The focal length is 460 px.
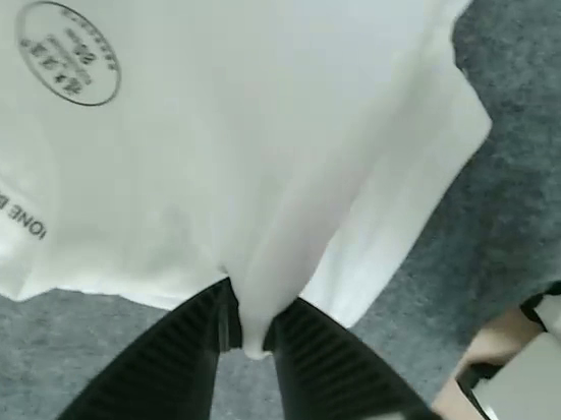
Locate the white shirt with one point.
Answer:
(257, 120)

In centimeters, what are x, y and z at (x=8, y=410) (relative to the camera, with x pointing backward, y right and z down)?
(-22.9, -13.7, 10.1)

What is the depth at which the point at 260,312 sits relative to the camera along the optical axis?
0.12 m

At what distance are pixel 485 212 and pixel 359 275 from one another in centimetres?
5.8

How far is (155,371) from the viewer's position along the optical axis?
0.302 ft

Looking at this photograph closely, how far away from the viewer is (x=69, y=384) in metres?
0.22

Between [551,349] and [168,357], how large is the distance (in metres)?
0.17

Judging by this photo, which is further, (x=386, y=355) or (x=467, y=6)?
(x=386, y=355)

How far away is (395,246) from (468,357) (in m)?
0.09

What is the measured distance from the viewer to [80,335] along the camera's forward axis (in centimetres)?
21.1

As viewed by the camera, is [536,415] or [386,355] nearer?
[536,415]

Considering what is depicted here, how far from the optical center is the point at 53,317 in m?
0.21

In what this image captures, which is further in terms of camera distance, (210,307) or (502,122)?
(502,122)

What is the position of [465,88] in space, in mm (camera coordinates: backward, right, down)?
(-175, 70, -45)

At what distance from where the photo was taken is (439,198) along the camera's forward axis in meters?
0.19

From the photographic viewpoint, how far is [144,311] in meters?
0.21

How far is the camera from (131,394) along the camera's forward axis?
0.280 ft

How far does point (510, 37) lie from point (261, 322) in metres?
0.14
